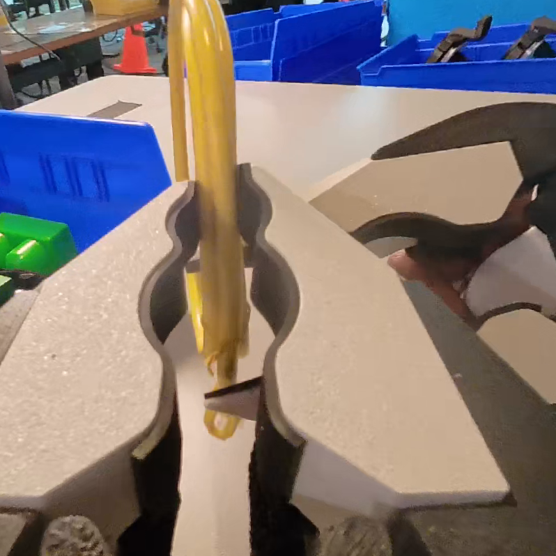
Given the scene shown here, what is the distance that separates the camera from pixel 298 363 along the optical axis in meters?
0.082

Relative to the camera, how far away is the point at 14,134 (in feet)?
1.136

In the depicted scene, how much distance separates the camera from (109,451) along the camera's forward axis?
0.069 m

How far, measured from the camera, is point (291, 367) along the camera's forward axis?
0.268 ft

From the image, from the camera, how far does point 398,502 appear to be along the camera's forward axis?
0.067m

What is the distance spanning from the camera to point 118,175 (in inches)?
12.66

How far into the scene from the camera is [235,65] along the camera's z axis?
750 mm

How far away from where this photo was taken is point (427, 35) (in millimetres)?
870
